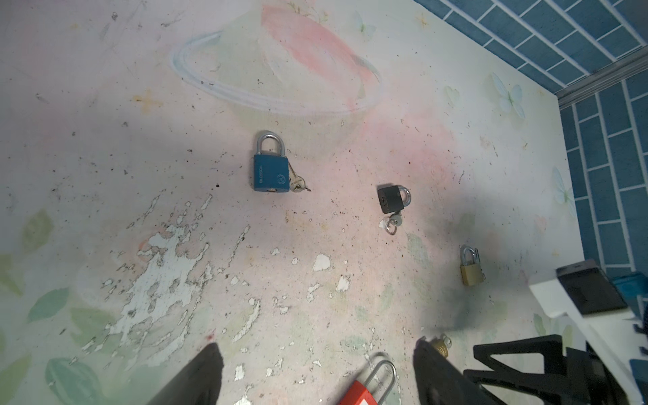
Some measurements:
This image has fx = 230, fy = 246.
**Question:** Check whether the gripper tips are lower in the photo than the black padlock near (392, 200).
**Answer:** Yes.

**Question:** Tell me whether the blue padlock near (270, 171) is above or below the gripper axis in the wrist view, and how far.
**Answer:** Up by 0.9 in.

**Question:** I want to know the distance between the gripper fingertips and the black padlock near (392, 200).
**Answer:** 9.5 in.

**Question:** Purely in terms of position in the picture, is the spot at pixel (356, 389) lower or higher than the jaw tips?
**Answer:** Lower.

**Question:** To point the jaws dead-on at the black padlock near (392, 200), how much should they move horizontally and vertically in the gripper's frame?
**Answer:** Right by 4.1 in, then down by 0.9 in.

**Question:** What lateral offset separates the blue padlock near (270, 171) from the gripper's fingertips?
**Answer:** Left by 1.8 in.

